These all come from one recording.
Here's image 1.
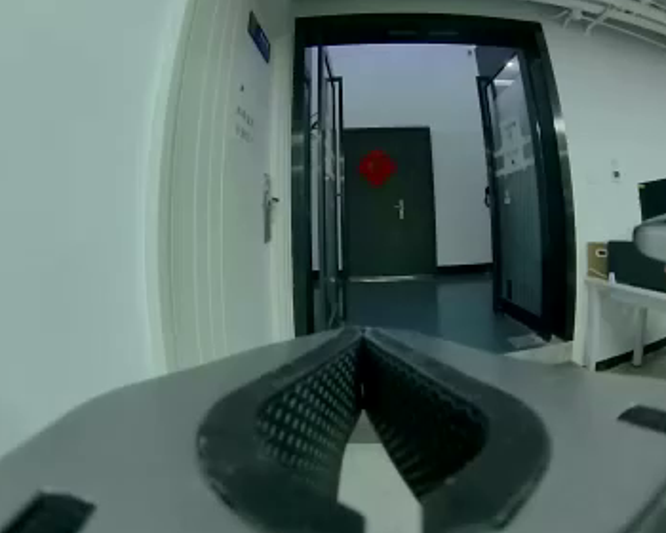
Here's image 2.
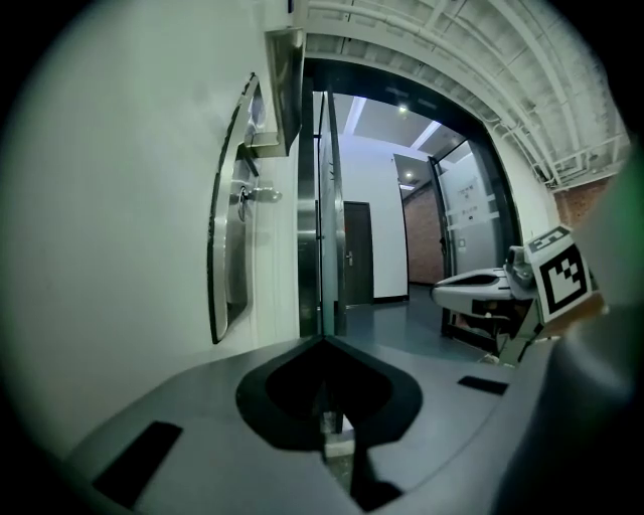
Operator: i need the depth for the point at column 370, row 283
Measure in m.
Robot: Approximately 3.29 m
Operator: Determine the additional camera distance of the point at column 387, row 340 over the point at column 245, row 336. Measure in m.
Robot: Approximately 1.45 m
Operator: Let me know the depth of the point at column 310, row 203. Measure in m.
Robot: Approximately 0.50 m
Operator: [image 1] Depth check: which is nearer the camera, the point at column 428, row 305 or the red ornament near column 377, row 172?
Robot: The point at column 428, row 305
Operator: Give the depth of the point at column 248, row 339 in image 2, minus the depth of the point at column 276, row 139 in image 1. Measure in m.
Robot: -1.26 m
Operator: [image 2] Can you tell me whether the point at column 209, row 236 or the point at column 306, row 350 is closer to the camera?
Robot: The point at column 306, row 350
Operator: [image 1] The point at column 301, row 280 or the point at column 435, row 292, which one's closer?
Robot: The point at column 301, row 280
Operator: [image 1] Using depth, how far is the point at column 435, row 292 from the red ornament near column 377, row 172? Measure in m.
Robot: Approximately 2.03 m
